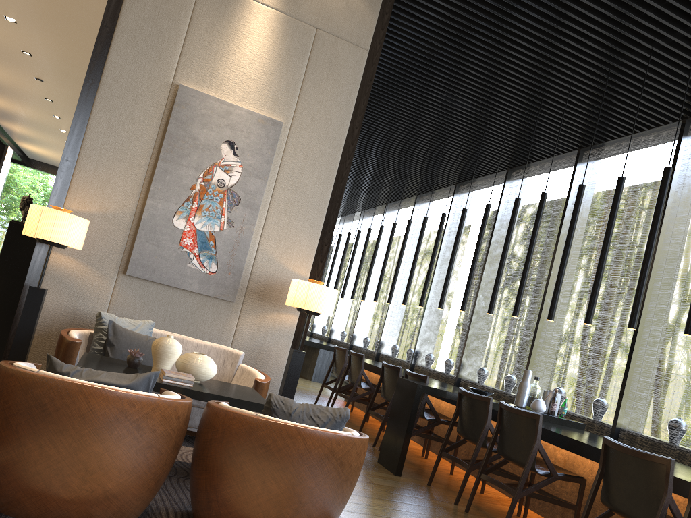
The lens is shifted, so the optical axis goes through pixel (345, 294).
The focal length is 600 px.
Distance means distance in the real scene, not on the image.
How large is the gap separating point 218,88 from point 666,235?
14.7ft

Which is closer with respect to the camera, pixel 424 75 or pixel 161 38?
pixel 161 38

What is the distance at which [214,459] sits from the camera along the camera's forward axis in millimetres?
2547

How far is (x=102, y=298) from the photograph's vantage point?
4.43 meters

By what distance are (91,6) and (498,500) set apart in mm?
7905

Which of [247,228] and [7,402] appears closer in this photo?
[7,402]

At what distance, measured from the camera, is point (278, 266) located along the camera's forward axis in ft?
16.0

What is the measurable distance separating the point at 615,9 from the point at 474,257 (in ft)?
9.34

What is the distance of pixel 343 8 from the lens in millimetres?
4988

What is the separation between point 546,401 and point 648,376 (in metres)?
1.06

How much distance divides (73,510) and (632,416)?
17.3 feet

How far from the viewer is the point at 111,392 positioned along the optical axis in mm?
2218

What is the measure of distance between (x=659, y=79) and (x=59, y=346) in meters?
5.41

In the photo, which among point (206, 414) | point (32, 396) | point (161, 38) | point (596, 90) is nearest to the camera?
point (32, 396)

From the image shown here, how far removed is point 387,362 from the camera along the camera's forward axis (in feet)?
36.3

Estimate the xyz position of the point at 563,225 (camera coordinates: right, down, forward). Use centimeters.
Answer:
(268, -85, 734)

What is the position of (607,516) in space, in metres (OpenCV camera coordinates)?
(1.49, 1.26, 3.40)

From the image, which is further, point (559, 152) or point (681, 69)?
point (559, 152)

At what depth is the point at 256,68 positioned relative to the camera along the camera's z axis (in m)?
4.76

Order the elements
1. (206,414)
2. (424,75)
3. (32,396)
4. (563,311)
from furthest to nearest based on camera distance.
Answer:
1. (563,311)
2. (424,75)
3. (206,414)
4. (32,396)

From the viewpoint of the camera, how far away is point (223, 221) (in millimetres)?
4671

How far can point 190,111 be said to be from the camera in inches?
180

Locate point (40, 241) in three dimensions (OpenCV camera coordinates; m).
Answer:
(-2.01, -0.35, 3.94)
